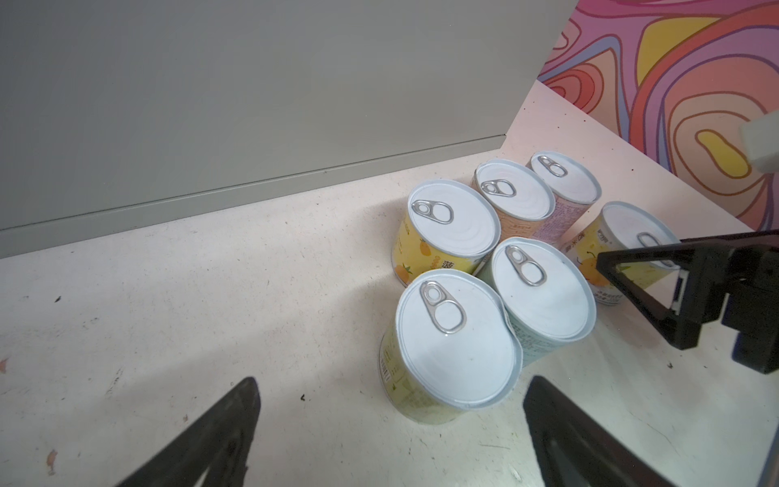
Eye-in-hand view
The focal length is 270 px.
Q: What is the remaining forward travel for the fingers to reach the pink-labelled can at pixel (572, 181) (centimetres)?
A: 20.9 centimetres
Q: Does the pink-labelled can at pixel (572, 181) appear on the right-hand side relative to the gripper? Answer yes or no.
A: Yes
